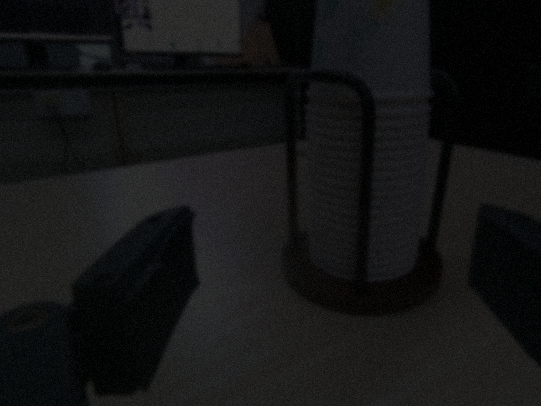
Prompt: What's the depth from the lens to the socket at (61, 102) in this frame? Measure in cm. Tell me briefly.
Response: Roughly 133.2 centimeters.

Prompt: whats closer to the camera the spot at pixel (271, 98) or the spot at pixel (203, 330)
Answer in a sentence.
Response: The spot at pixel (203, 330) is nearer.

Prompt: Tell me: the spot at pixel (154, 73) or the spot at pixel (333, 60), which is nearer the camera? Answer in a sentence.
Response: The spot at pixel (333, 60) is nearer the lens.

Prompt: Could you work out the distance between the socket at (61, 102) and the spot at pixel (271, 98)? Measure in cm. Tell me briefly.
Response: 88.7 centimeters or so.

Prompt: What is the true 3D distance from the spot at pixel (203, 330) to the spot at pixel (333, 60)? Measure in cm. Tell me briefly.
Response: approx 15.7 centimeters

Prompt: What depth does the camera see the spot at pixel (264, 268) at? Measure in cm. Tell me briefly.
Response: Depth: 25.5 centimeters.

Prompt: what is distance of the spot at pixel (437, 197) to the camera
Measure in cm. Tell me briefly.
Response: 22.2 centimeters or so.

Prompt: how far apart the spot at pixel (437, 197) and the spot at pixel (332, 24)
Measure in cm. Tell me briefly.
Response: Straight line: 12.0 centimeters.

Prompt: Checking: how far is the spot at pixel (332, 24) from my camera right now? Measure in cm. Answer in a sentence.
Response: The depth is 18.3 centimeters.

